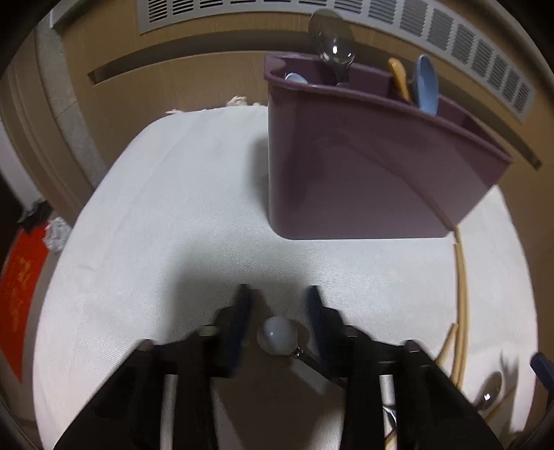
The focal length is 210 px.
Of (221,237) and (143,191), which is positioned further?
(143,191)

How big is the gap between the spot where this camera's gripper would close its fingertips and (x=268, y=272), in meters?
0.012

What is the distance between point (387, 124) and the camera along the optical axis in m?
0.070

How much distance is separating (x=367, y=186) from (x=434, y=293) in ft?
0.337

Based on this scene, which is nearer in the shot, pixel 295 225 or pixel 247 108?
pixel 295 225

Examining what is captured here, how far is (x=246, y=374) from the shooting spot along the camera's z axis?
0.096 meters

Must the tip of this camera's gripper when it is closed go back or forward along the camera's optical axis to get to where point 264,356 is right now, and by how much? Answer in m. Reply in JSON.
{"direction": "back", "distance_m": 0.028}

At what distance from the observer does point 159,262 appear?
12.8 cm

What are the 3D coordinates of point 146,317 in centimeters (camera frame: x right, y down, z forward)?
(-8.2, 5.2, 10.7)

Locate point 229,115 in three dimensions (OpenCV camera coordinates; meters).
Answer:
(-0.060, -0.149, 0.231)

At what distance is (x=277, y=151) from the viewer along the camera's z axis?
0.091 m

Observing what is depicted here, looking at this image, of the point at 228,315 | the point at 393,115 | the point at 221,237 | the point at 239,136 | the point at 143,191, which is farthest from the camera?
the point at 239,136

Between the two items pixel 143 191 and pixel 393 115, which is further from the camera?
pixel 143 191

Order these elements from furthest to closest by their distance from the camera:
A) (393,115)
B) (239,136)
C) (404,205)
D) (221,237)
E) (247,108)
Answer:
(247,108) > (239,136) > (221,237) > (404,205) > (393,115)

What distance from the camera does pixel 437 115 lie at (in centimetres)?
12.1

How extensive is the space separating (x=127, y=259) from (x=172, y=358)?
9.6cm

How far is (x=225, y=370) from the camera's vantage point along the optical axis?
0.213ft

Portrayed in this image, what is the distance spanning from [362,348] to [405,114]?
9.4 cm

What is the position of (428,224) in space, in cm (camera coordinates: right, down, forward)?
(11.5, -0.8, 13.2)

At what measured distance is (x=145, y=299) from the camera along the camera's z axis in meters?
0.113

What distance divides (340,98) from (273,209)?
7.9cm

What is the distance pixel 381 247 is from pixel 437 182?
6.5cm

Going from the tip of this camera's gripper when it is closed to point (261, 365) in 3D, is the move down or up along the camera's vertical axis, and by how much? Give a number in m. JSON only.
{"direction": "down", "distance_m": 0.036}

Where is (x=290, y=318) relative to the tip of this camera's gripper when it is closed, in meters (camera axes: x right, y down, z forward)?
(0.007, 0.014, -0.015)

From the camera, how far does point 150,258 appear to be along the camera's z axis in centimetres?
12.9

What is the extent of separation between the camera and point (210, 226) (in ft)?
0.479

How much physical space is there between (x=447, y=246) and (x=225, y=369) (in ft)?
0.646
